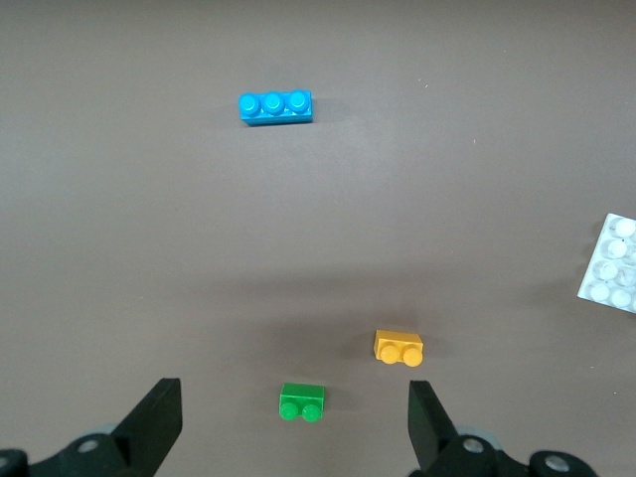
> Could you tell me whether the yellow block at <397, 348> would fit into a gap 91 millimetres wide? Yes or no?
yes
> is the green two-stud brick at <301, 401> thinner than 100 millimetres across
Yes or no?
yes
> Work out how long the yellow block at <397, 348> is. I need it in millimetres.
67 millimetres
> distance the green two-stud brick at <301, 401> and the blue three-stud brick at <276, 106>
I need it in millimetres.
405 millimetres
